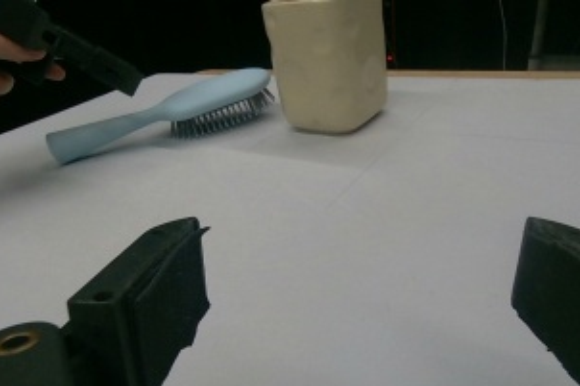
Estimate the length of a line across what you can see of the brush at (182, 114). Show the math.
Physical size ≈ 21.0 cm
Endpoints: (55, 157), (265, 87)
Size in pixels = √((265 − 55)² + (157 − 87)²) = 221 px
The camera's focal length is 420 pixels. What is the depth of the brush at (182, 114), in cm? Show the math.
Distance = focal length × physical size ÷ size in pixels = 420 × 21.0 ÷ 221 = 39.9 cm
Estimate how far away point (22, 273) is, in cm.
25.8
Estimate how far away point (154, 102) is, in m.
0.552
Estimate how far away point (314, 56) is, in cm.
32.7
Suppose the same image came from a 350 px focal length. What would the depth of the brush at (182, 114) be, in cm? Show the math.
Distance = focal length × physical size ÷ size in pixels = 350 × 21.0 ÷ 221 = 33.3 cm
